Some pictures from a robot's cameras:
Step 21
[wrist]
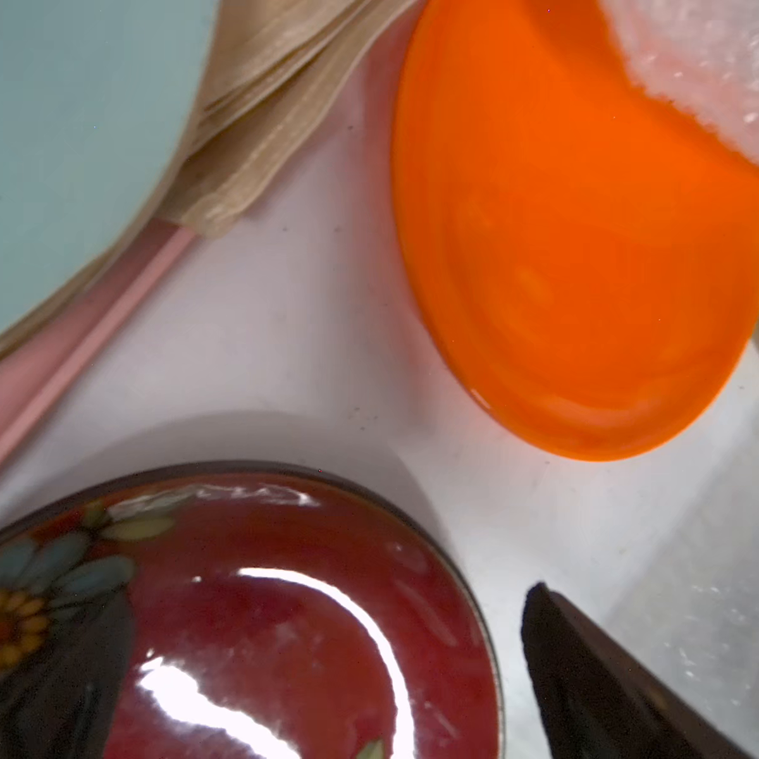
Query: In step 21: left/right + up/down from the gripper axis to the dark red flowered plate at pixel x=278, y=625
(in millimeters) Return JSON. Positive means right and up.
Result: {"right_mm": -12, "up_mm": -14}
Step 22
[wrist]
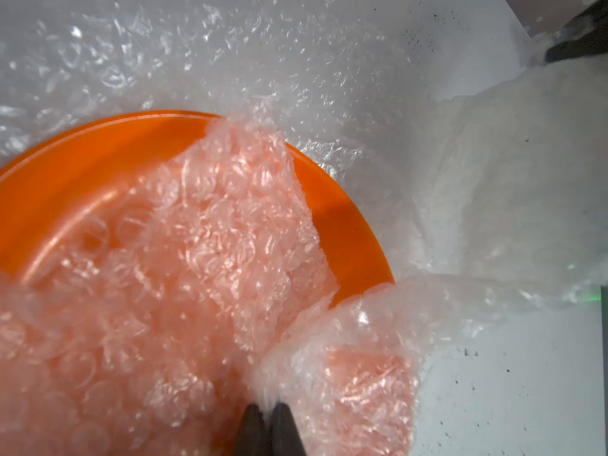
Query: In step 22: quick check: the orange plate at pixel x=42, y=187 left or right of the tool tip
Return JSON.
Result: {"estimate": "left"}
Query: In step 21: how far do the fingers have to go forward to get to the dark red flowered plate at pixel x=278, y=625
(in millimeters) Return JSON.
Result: {"estimate_mm": 7}
